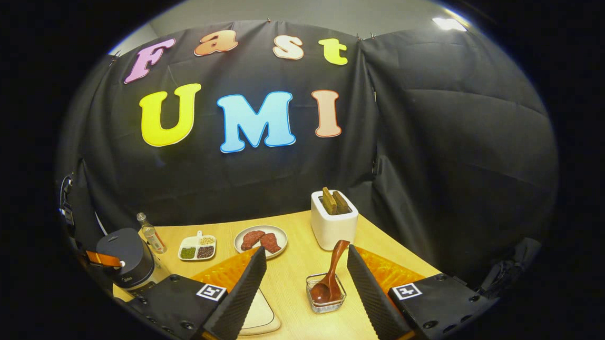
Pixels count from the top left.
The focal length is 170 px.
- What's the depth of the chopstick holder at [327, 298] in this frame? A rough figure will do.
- 23 cm
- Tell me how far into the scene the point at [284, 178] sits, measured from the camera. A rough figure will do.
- 83 cm
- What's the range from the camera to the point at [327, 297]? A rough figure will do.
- 24 cm
